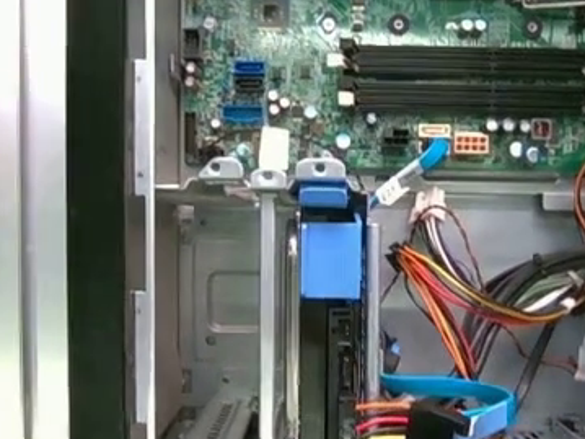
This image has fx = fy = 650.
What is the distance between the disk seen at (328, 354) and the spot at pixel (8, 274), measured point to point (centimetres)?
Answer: 24.7 centimetres
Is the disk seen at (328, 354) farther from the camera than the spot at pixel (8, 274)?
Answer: No
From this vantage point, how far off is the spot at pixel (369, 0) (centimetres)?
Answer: 37.1 centimetres
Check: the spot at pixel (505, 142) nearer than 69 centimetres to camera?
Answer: Yes
